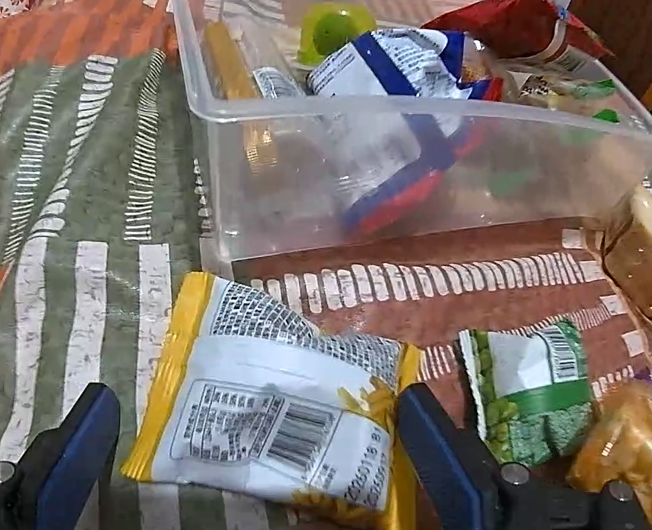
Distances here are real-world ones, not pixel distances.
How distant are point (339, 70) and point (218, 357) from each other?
13.6cm

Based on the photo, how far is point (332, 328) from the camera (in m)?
0.143

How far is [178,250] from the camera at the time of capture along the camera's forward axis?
0.150 meters

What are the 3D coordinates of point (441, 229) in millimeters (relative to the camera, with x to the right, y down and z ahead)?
(52, -16, 179)

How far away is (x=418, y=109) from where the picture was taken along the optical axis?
108 millimetres

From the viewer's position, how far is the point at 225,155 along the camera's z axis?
101 millimetres

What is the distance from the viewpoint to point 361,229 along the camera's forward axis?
6.16 inches

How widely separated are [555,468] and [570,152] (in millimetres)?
125

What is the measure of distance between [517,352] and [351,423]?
6.3 cm

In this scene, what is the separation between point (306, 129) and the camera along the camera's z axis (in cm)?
10.2

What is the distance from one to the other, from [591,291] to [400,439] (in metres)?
0.150

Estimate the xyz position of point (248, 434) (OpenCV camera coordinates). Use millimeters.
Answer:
(-19, 44, 100)

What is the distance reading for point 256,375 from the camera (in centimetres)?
10.6

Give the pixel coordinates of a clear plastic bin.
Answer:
(393, 167)

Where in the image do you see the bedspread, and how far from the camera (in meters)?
[3, 219], 0.141 meters

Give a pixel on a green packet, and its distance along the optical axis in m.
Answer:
[532, 389], 0.119 m

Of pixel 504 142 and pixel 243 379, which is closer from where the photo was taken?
pixel 243 379

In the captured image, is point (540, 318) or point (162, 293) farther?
point (540, 318)

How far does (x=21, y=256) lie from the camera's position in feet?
0.405

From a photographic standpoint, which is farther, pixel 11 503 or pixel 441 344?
pixel 441 344
